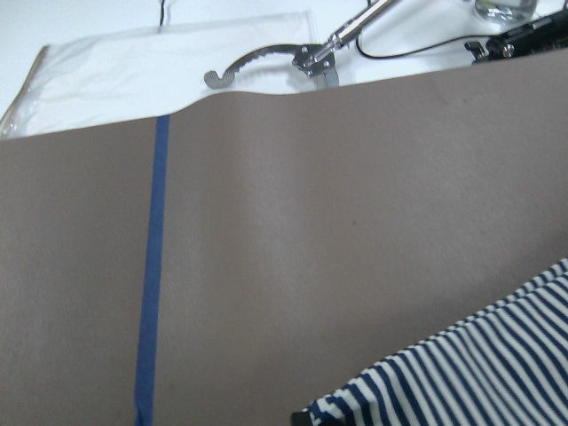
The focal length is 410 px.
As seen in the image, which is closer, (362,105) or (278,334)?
(278,334)

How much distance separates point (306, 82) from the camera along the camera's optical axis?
18.51 inches

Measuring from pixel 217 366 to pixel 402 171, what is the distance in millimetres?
159

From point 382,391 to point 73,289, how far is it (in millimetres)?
182

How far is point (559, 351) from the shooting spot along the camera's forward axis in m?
0.176

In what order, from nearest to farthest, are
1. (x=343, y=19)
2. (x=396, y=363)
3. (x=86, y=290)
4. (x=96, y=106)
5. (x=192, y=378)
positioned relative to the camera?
(x=396, y=363) < (x=192, y=378) < (x=86, y=290) < (x=96, y=106) < (x=343, y=19)

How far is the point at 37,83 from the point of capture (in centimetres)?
52.1

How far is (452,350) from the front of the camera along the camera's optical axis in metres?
0.179

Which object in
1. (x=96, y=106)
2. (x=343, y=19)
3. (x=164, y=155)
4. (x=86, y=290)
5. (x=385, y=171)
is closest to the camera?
(x=86, y=290)

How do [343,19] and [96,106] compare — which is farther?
[343,19]

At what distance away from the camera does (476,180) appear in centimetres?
25.2

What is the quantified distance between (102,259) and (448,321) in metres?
0.200

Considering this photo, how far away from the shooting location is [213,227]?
0.833 feet

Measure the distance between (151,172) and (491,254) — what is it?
0.219m

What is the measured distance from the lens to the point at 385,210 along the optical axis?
0.812ft

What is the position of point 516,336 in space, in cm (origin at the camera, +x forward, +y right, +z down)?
(18.1, 10.2, 5.4)

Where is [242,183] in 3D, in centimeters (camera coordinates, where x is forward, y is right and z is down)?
(27.0, -2.7, -2.1)

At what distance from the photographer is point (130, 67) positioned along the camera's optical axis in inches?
20.46

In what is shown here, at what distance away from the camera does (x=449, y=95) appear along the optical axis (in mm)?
292

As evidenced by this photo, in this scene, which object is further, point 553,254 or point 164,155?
point 164,155

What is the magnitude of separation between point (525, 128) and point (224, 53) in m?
0.369

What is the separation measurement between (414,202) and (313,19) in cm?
38.1

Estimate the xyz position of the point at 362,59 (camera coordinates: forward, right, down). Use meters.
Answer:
(0.484, 0.091, -0.182)
